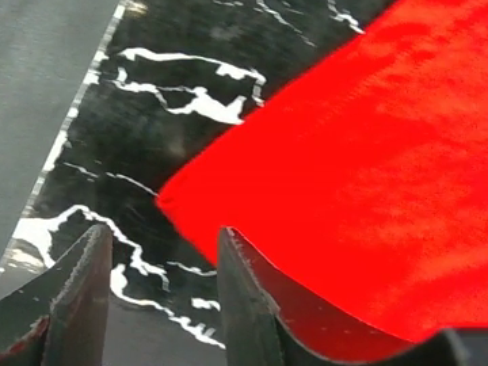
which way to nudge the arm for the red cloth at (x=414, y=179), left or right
Right
